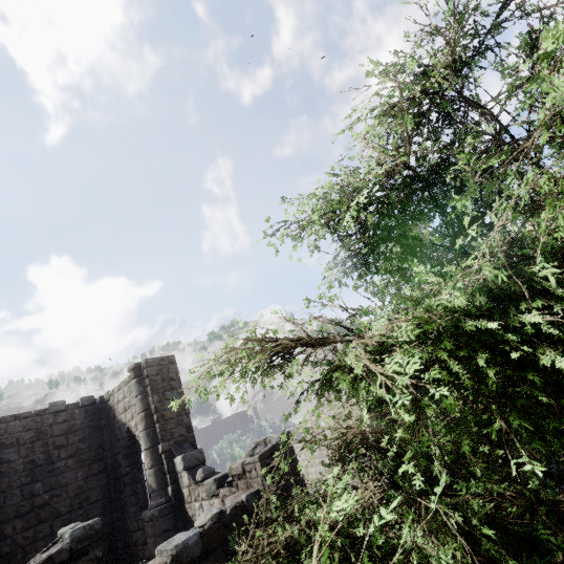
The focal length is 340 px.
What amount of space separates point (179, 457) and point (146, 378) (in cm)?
303

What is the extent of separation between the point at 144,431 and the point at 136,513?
407 cm

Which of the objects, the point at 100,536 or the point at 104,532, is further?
the point at 104,532

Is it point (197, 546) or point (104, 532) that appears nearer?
point (197, 546)

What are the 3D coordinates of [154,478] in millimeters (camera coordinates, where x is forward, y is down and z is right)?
(11351, 6566, -4270)

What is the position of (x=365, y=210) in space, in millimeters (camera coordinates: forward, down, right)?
(4122, -887, 1024)

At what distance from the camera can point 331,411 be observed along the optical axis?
2333 centimetres

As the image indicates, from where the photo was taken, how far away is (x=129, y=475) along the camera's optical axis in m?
13.8

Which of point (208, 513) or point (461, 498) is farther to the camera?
point (208, 513)

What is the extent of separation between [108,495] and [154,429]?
5021mm

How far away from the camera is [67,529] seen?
6.14m

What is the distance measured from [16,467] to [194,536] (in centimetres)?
999

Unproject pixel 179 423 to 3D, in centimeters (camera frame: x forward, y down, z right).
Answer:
(1241, 516, -376)

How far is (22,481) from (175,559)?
9823mm

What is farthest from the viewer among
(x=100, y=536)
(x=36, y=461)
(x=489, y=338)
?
(x=36, y=461)

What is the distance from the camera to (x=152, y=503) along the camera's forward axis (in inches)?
437

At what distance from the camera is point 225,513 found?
7779 mm

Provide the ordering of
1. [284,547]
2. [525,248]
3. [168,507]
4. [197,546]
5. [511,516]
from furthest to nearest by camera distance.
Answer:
[168,507] > [197,546] > [284,547] > [511,516] > [525,248]

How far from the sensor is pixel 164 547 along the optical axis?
693 cm

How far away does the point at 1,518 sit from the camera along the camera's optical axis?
38.6 ft

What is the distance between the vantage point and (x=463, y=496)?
3.95 metres

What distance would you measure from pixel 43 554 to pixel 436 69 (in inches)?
372

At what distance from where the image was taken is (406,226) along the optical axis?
394 cm
